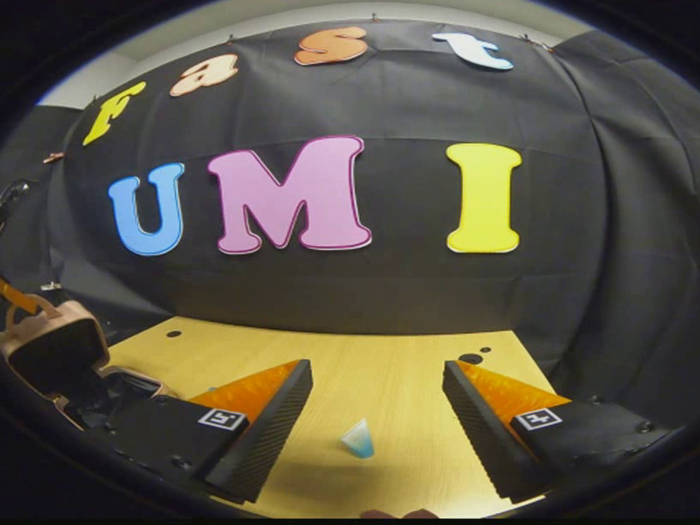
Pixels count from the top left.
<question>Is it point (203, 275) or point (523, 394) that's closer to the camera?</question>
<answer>Point (523, 394)</answer>
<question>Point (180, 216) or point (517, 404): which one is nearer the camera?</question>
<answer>Point (517, 404)</answer>
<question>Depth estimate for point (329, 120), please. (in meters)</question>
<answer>About 0.468 m</answer>
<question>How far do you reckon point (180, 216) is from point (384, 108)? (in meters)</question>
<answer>About 0.604 m</answer>
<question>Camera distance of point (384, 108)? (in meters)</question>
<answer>About 0.443 m</answer>
